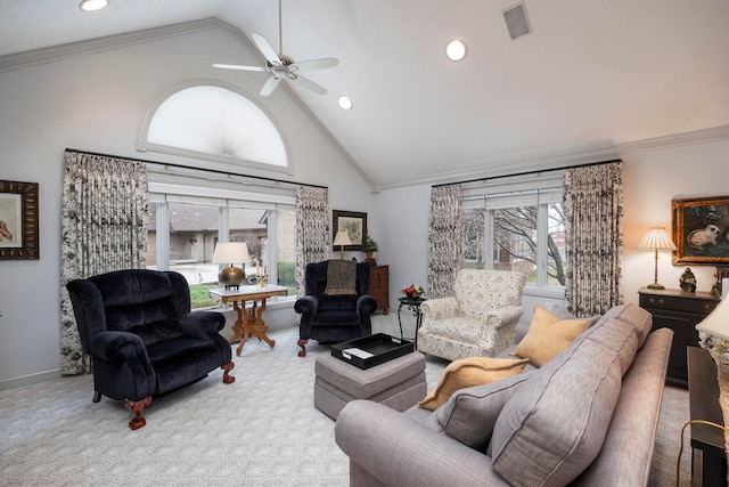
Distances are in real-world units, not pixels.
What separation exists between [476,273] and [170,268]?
3831mm

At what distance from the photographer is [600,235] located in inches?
154

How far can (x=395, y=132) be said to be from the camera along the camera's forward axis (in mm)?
5020

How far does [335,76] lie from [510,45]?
7.25ft

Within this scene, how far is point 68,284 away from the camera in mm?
2684

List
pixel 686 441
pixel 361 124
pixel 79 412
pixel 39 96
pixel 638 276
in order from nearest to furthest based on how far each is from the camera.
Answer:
pixel 686 441 < pixel 79 412 < pixel 39 96 < pixel 638 276 < pixel 361 124

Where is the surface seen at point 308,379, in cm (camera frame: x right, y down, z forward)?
(-56, 134, 328)

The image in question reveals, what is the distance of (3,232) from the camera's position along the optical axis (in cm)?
304

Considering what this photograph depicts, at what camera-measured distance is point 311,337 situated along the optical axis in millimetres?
3994

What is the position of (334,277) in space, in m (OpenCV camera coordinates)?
(-0.41, 0.47, 4.55)

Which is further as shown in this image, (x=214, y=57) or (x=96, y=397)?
(x=214, y=57)

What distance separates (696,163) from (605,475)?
4.12m

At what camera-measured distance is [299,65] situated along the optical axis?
9.09 feet

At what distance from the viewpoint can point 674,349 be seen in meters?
3.13

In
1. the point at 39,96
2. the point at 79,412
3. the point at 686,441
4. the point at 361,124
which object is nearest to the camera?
the point at 686,441

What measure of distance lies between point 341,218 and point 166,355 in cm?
364

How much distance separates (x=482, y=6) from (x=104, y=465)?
4520mm

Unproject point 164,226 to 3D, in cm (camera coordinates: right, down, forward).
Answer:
(-249, -21, 413)

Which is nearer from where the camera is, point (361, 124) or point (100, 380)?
point (100, 380)

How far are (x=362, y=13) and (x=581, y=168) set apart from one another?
312 cm

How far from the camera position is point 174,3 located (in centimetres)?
343

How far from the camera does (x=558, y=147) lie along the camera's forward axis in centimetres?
418

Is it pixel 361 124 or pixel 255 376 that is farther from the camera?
pixel 361 124
